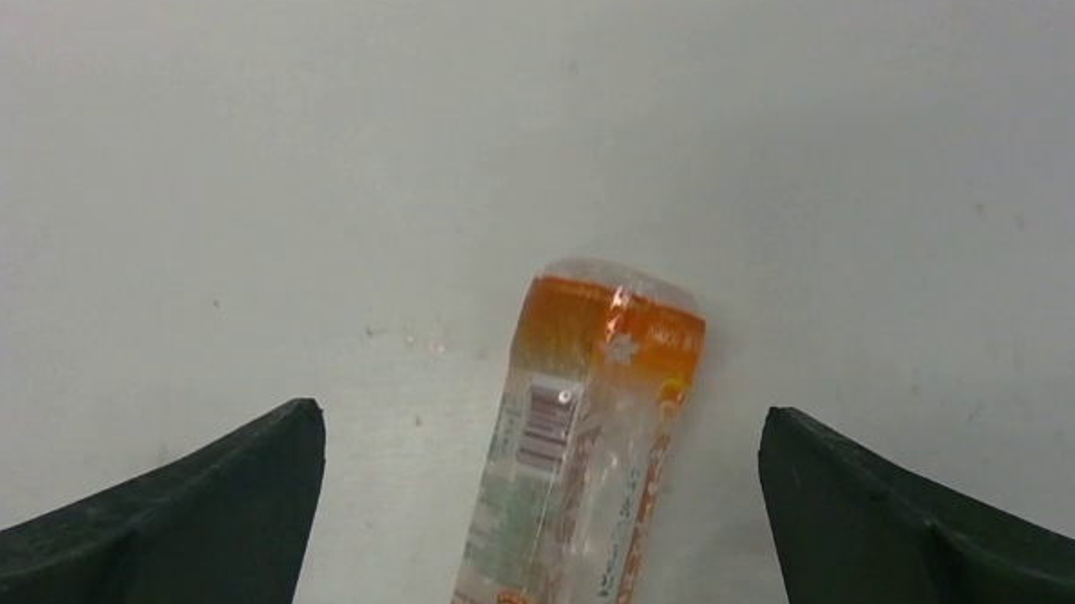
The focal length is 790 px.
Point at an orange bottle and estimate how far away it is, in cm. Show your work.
Pixel: (610, 328)
Endpoints: (479, 498), (644, 539)
Size in the image = sqrt((644 - 479)^2 + (539 - 498)^2) = 170 px
Real size: about 5.8 cm
Depth = focal length * real size / size in the image = 790 * 5.8 / 170 = 27.0 cm
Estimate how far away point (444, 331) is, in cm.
33.2
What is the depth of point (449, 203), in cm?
34.1
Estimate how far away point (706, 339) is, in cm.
32.2
